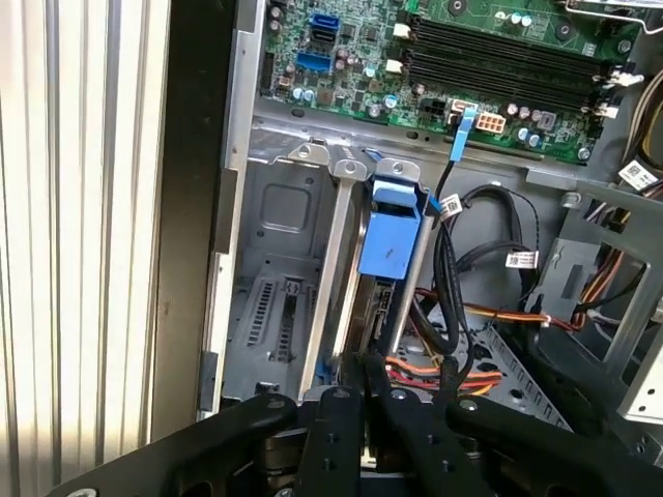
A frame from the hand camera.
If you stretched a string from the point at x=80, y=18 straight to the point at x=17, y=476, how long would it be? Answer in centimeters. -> Straight line: 44.9 centimeters.
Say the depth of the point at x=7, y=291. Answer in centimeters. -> About 35.3 centimeters from the camera.
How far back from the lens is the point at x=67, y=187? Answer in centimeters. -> Its depth is about 32.4 centimeters.
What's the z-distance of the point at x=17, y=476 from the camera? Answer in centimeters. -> That's 42.4 centimeters.
